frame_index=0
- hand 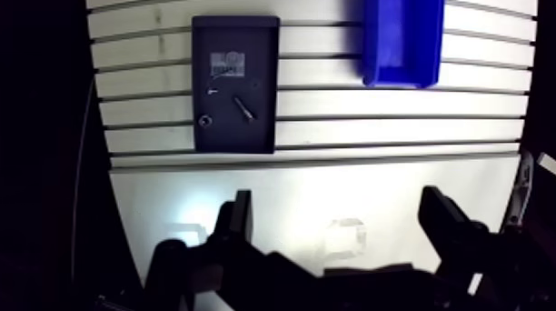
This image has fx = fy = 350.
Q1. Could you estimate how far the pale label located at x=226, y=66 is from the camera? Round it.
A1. Approximately 0.51 metres.

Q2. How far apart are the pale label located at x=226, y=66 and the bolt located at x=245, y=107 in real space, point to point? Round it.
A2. Approximately 0.07 metres.

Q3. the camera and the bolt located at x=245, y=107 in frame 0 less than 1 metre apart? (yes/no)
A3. Yes.

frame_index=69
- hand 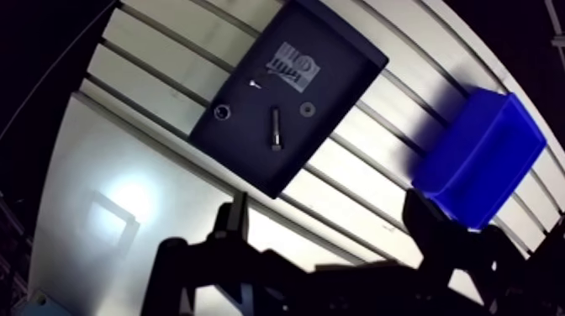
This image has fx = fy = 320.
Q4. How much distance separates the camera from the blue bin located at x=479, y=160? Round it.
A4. Approximately 0.39 metres.

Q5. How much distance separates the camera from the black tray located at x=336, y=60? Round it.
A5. Approximately 0.35 metres.

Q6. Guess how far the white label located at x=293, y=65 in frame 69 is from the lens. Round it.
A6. Approximately 0.35 metres.

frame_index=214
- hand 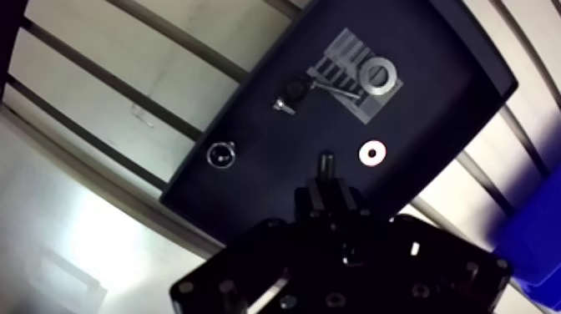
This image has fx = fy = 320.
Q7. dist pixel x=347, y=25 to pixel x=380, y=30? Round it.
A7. Approximately 0.02 metres.

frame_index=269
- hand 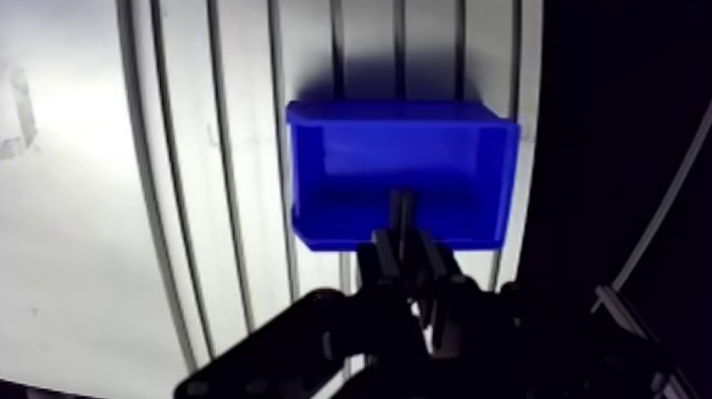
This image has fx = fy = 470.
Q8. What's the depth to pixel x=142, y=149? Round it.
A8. Approximately 0.38 metres.

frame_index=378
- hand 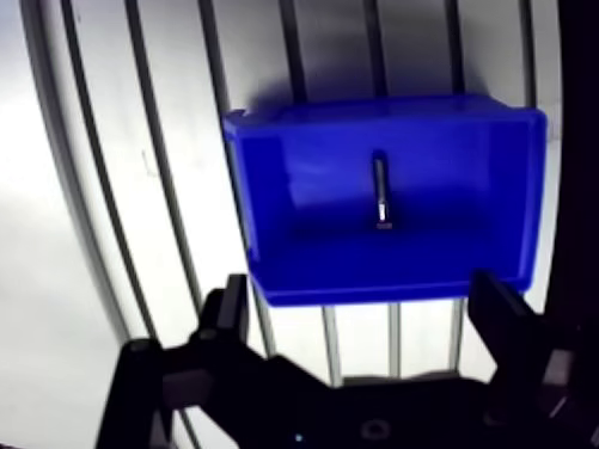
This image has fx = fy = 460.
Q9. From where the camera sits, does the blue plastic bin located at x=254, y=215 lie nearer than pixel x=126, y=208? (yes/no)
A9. Yes.

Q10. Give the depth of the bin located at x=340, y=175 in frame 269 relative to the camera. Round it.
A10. Approximately 0.40 metres.

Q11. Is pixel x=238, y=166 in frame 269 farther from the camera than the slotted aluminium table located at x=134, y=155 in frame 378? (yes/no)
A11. Yes.

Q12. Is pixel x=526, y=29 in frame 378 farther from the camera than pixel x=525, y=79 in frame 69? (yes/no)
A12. No.

